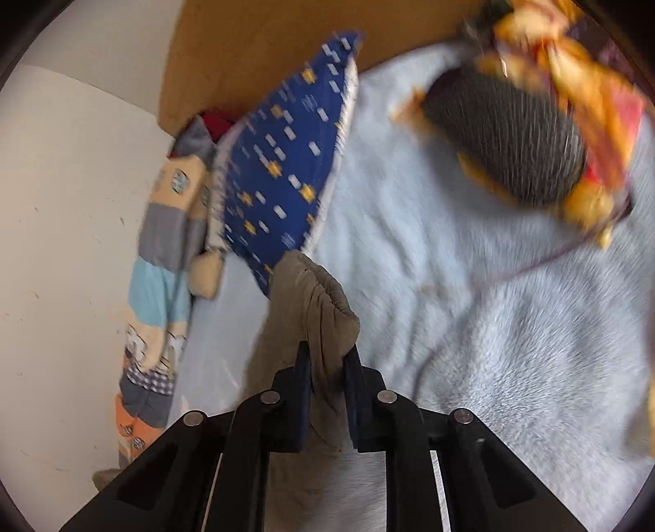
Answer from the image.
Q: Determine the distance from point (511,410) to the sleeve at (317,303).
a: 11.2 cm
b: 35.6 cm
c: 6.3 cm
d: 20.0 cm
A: a
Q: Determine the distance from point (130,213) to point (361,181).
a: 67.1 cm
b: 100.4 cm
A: b
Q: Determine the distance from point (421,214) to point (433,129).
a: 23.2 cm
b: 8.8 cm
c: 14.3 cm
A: b
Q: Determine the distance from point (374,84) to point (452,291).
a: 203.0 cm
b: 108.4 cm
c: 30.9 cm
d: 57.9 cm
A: c
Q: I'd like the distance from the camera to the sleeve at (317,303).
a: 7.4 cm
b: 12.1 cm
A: b
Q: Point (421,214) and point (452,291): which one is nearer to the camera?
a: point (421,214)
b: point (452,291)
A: b
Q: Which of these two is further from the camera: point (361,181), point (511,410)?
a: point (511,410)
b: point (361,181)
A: b
